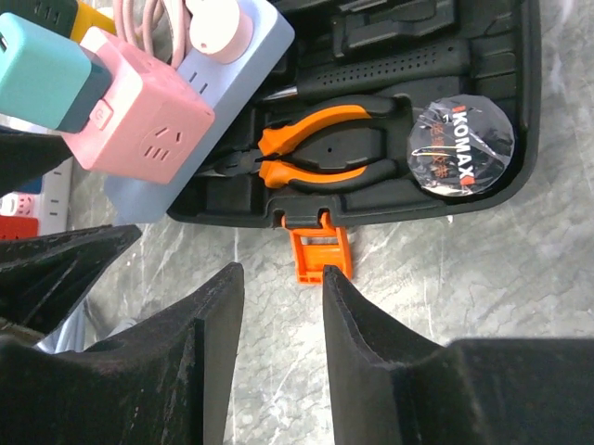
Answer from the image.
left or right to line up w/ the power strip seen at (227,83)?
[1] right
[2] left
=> 2
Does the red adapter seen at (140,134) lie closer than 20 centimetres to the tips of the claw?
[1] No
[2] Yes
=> 2
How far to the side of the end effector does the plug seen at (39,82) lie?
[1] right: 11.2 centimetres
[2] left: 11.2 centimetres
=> 2
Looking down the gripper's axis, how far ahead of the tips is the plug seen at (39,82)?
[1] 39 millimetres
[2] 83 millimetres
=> 2
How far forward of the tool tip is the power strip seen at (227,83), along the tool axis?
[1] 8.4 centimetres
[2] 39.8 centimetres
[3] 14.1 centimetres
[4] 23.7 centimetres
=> 3
